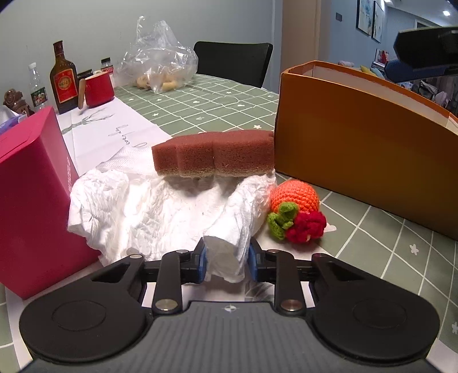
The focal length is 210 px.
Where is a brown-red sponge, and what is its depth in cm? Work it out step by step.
Pixel: (213, 153)
Edges: (212, 131), (214, 175)
Span in the image = √((214 − 212)² + (175 − 131)²) = 44 px
Real span ≈ 4.3 cm
Distance from the camera = focal length × real span / span in the image = 210 × 4.3 / 44 = 20.5 cm
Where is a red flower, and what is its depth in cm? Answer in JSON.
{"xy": [307, 227], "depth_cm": 15.8}
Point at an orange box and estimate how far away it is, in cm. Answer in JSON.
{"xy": [358, 161], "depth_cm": 19.0}
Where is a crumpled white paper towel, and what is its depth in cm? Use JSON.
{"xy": [160, 212], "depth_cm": 18.9}
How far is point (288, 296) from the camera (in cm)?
6.5
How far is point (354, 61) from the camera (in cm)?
223.0
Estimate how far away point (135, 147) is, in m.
0.297
